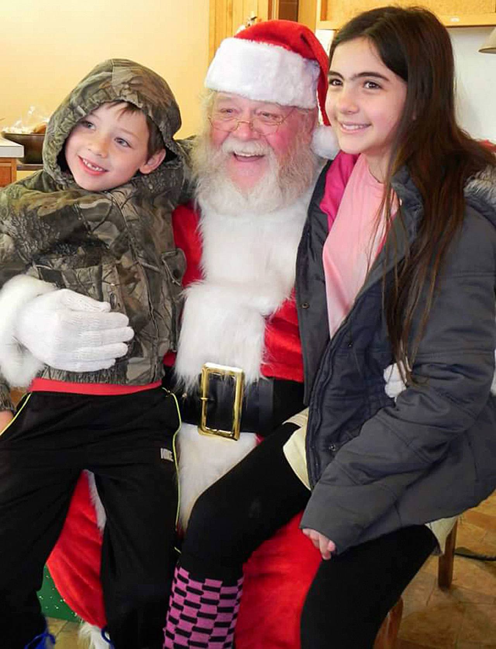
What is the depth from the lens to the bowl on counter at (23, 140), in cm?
316.0
